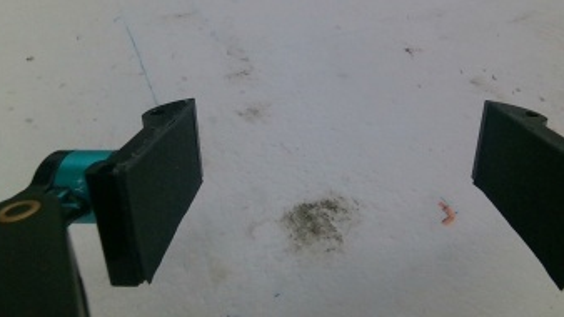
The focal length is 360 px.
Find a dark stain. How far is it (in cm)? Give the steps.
Location: (316, 222)
Endpoints: (289, 234), (352, 218)
Size in pixels = √((352 - 289)² + (234 - 218)²) = 65 px
Real size ≈ 2.7 cm
Distance = focal length × real size / size in pixels = 360 × 2.7 / 65 = 15.0 cm
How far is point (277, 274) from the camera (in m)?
0.130
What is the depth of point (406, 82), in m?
0.229
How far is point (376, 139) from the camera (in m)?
0.187
